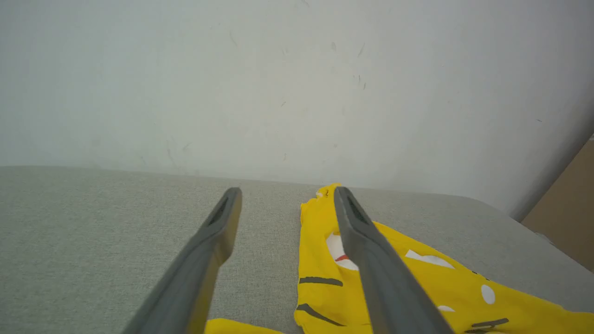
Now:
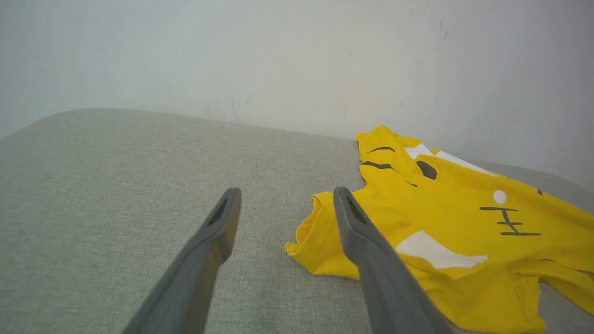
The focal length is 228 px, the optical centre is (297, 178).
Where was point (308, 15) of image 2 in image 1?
[239, 70]
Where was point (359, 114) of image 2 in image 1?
[298, 157]
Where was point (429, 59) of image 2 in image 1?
[354, 106]
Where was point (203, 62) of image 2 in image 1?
[133, 113]
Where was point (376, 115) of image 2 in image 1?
[313, 157]
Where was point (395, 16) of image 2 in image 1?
[319, 71]
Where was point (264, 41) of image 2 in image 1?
[198, 93]
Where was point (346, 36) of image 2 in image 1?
[277, 88]
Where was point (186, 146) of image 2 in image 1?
[103, 211]
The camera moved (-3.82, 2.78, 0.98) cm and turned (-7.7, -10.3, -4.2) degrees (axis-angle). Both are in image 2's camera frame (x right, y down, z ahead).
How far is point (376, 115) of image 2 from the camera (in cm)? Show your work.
Match in image 1: (313, 157)
Lens distortion: small
Without the rotation = (313, 157) rotated by (7.7, 10.3, 4.2) degrees = (359, 127)
Parallax in x = 359 - 376 = -17 px
Pixels from centre = 359 - 297 = 62 px
Depth = (focal length × move right - pixels from centre × move ahead) / parallax = (228 × (-3.82) - 62 × 0.98) / (-17) = (-870.96 - 60.76) / (-17) = -931.72 / (-17) = 54.8 cm
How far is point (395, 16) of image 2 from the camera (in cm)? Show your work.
Match in image 1: (319, 71)
Lens distortion: too large to triangulate
Estimated depth ≈ 42.1 cm
